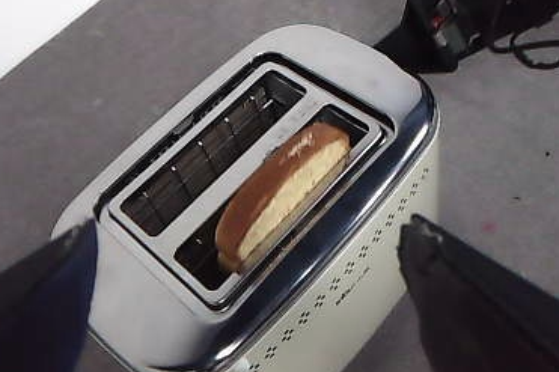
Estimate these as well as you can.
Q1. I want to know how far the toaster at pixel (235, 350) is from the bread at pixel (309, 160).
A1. 111 millimeters

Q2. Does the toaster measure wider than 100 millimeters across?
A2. yes

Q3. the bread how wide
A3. 34 millimeters

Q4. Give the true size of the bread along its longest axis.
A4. 101 millimeters

